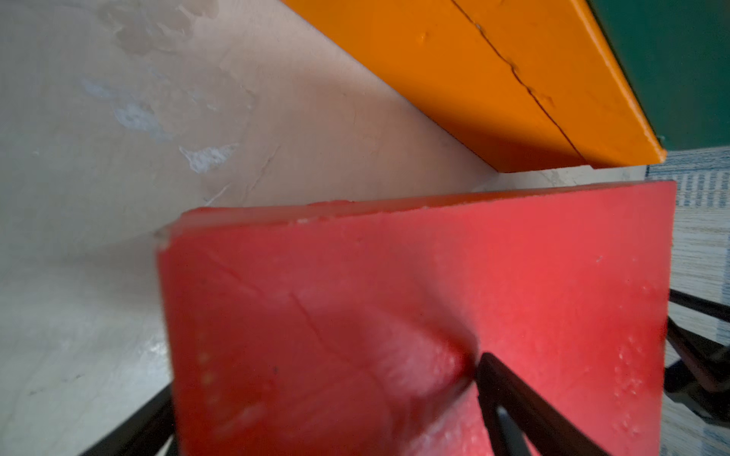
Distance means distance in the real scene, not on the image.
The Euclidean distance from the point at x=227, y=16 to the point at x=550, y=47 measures 182 millimetres.
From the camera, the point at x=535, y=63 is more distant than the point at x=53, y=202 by 24 millimetres.
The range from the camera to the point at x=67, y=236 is 124 millimetres.
